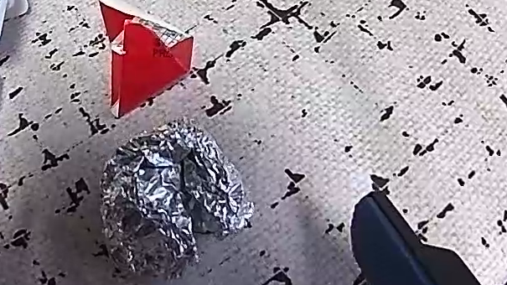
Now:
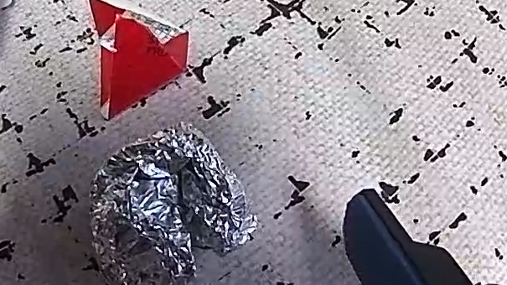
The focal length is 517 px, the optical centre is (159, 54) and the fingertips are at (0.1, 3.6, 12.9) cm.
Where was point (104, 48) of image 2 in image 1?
[114, 52]
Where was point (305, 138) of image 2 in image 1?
[301, 134]
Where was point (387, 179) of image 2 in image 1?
[378, 172]
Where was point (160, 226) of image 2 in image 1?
[163, 209]
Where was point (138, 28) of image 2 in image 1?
[146, 33]
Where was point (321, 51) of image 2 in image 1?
[317, 54]
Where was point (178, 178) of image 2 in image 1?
[181, 167]
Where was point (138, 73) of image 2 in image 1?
[146, 75]
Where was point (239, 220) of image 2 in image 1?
[236, 205]
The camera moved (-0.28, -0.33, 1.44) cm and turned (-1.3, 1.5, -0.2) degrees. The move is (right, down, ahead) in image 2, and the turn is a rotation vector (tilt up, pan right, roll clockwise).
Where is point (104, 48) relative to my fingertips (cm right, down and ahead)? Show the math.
In image 1: (114, 52)
Lens distortion: small
Corrected for the turn = (114, 52) rotated by (1.3, -1.5, 0.2) degrees = (100, 40)
Parallax in y = 40 - 48 = -8 px, too small to triangulate
Estimated depth: about 19.4 cm
Right of the camera = (x - centre x) * depth / focal length = (104 - 159) * 19.4 / 517 = -2.1 cm
Down from the camera = (y - centre y) * depth / focal length = (48 - 54) * 19.4 / 517 = -0.2 cm
From the fingertips = (right, down, depth) - fingertips = (-2.1, -0.2, 19.4) - (0.1, 3.6, 12.9) = (-2.2, -3.8, 6.5) cm
If I closed now, would that point be between the fingertips? no
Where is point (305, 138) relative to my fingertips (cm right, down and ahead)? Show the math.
In image 1: (301, 134)
Lens distortion: small
Corrected for the turn = (301, 134) rotated by (1.3, -1.5, 0.2) degrees = (286, 122)
Parallax in x = 286 - 305 = -19 px
Pixels from centre = 286 - 159 = 127 px
Depth = (focal length * move right - pixels from centre * move ahead) / parallax = (517 * (-0.28) - 127 * 1.44) / (-19) = (-144.76 - 182.88) / (-19) = -327.64 / (-19) = 17.2 cm
Right of the camera: about 5.1 cm
Down from the camera: about 2.9 cm
From the fingertips = (right, down, depth) - fingertips = (5.1, 2.9, 17.2) - (0.1, 3.6, 12.9) = (5.0, -0.7, 4.3) cm
If I closed now, would that point be between the fingertips? no
